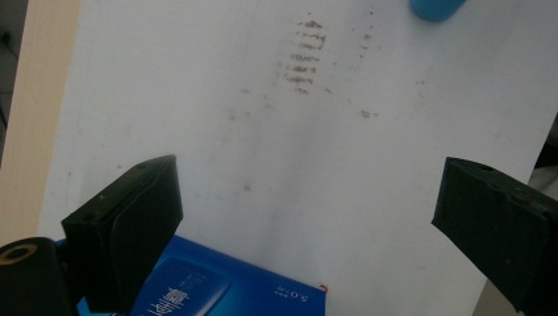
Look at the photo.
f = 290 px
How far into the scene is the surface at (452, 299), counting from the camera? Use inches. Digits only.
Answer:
11.2
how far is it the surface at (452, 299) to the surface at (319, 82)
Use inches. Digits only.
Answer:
10.1
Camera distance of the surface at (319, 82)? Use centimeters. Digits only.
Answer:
28.8
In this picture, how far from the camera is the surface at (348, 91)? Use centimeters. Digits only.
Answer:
28.4
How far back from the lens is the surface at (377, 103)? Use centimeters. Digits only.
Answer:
28.1
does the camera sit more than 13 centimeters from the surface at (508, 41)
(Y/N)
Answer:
Y
